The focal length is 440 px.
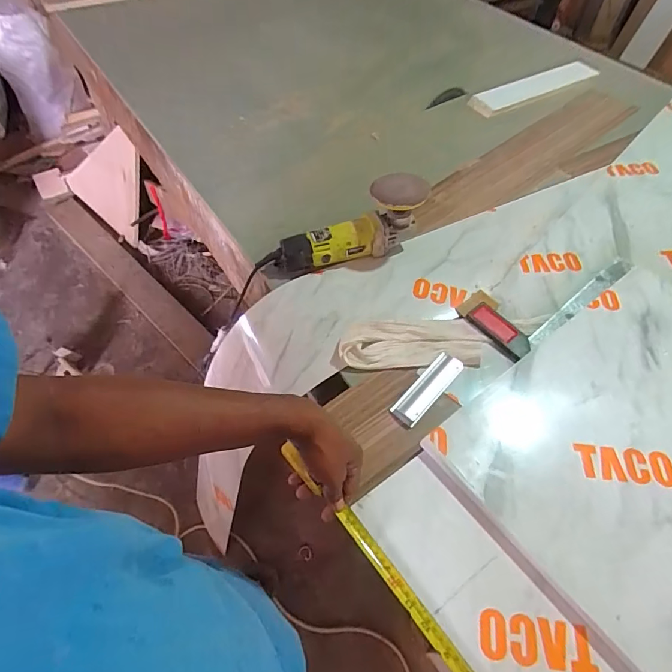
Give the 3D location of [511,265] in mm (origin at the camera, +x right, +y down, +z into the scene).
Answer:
(312, -126, 781)

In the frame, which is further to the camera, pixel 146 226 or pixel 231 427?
pixel 146 226

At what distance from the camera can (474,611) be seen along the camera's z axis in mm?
456

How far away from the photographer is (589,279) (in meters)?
0.767

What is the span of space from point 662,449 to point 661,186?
0.678 metres

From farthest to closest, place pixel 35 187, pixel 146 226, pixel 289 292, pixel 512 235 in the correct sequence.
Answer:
pixel 35 187 → pixel 146 226 → pixel 512 235 → pixel 289 292

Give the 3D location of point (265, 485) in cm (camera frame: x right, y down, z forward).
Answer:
(-21.0, 44.2, 129.6)

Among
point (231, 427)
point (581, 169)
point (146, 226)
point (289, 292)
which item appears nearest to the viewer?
point (231, 427)

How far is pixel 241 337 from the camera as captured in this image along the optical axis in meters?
0.758

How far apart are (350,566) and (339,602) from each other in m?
0.090

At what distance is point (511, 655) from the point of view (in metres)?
0.432

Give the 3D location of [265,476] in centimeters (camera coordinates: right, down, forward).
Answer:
(-20.8, 41.5, 129.5)

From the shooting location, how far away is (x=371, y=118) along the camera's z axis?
1119 millimetres

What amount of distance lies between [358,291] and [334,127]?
0.535m

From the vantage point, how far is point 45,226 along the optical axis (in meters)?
2.104

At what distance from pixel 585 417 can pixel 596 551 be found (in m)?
0.164

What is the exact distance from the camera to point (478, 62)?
53.99 inches

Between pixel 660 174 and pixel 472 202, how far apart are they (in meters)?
0.447

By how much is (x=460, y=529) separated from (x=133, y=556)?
364 mm

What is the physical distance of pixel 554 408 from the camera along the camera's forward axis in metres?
0.576

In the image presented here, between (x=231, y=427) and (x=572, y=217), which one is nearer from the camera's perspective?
(x=231, y=427)

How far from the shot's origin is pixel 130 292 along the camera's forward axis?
1.812 metres

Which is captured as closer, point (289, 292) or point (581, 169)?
point (289, 292)
